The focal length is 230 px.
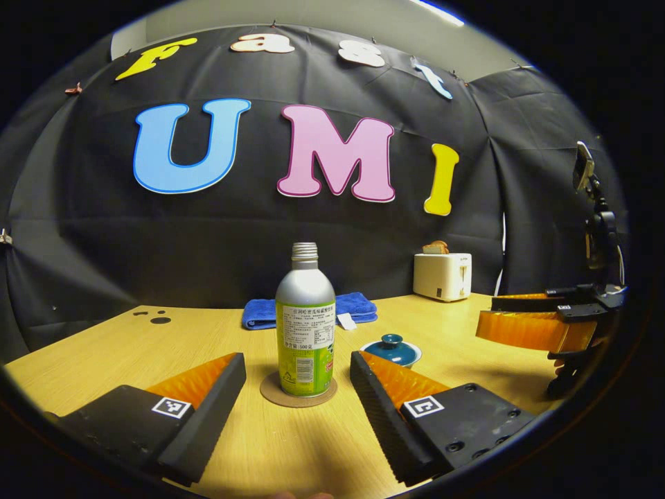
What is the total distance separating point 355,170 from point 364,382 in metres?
0.629

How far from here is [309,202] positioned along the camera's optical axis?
0.599 meters

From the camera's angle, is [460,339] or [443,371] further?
[460,339]

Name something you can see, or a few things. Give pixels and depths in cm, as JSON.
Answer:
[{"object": "green label", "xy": [305, 326], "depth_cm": 19.7}, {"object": "white teacup", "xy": [391, 350], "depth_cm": 24.7}, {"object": "round brown coaster", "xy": [273, 396], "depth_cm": 20.8}]

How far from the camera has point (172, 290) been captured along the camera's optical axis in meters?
0.495

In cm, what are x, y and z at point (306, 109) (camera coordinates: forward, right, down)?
(54.6, -5.9, -48.6)

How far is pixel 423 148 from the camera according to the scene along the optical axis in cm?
70.4

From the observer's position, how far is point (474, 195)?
0.797 metres

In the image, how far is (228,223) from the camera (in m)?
0.529

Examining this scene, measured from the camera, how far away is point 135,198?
1.361 ft

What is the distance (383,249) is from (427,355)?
44.2cm

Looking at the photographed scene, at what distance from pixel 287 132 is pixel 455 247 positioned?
76.2 cm

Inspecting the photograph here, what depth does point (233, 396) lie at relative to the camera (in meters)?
0.096

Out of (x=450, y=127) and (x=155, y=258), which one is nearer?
(x=155, y=258)

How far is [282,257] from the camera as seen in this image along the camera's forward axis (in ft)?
1.942

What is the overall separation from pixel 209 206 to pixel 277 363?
45.9cm

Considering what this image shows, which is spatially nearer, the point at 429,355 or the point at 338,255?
the point at 429,355

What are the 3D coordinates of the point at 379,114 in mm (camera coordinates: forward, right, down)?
(633, 186, -533)
